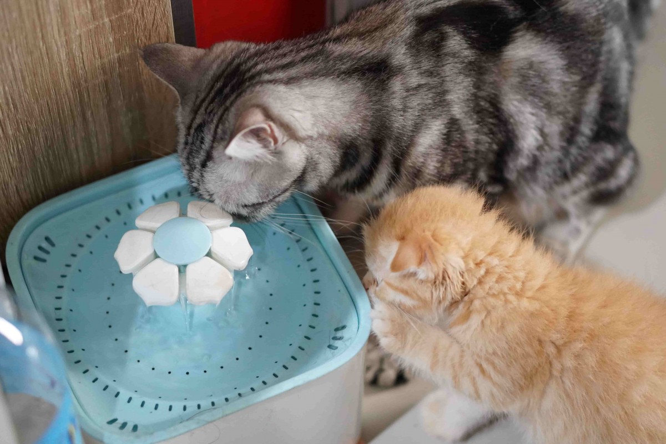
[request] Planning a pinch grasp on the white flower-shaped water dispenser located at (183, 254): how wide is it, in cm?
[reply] 8.3 centimetres
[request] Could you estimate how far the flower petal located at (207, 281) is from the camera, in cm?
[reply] 56.5 centimetres
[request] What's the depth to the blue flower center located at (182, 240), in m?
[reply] 0.575 metres
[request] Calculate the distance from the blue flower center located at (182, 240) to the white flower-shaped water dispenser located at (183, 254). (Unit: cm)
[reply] 0.9 centimetres
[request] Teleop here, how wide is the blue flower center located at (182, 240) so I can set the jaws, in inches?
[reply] 1.4 inches
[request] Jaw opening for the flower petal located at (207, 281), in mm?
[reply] 29 millimetres
